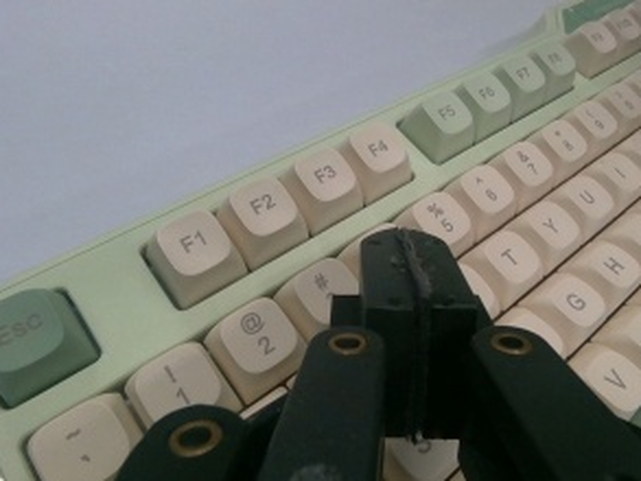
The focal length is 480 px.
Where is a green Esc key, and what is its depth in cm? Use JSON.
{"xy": [29, 335], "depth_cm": 9.1}
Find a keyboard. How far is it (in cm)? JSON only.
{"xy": [600, 162], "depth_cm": 15.1}
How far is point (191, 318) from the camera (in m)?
0.107
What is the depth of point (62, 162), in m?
0.163
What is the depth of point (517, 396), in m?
0.061
